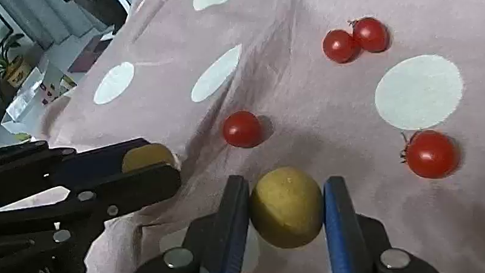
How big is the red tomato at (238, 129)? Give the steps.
Real size: about 3.1 cm
Edge pixels: (222, 129), (262, 129)
Apparent size = 262 - 222 = 40 px
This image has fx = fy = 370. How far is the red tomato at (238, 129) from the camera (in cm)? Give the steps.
Depth = focal length * real size / apparent size = 370 * 3.1 / 40 = 28.7 cm
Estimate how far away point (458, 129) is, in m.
0.230
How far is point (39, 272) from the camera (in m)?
0.092
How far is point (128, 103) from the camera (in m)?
0.411
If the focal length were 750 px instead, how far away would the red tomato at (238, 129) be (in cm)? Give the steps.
Depth = focal length * real size / apparent size = 750 * 3.1 / 40 = 58.1 cm
